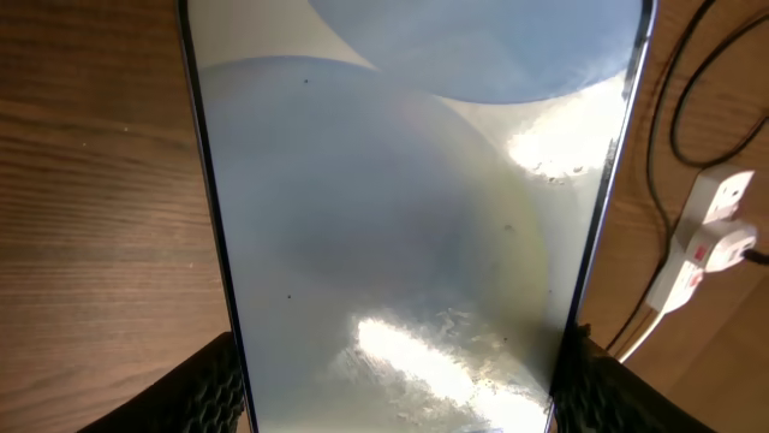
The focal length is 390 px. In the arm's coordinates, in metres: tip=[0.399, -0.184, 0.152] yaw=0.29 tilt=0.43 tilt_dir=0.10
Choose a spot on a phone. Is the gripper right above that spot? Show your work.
Phone: pixel (412, 124)
Spot straight below the gripper: (381, 355)
Offset right in the image: about 0.006 m
Offset up in the image: about 0.057 m
Image right, in the arm's axes = (cos(yaw), sin(yaw)) = (cos(0.29), sin(0.29)) = (0.958, 0.286)
Image up, in the arm's axes = (-sin(yaw), cos(yaw)) = (-0.286, 0.958)
Move = offset right * image right + offset up * image up = 0.006 * (0.958, 0.286) + 0.057 * (-0.286, 0.958) = (-0.011, 0.056) m
New position = tip + move = (0.399, -0.184) + (-0.011, 0.056) = (0.388, -0.128) m
Distance to move = sqrt((-0.011)^2 + 0.056^2) = 0.057 m
Lined up (within 0.02 m)? 0.057 >= 0.02, so no
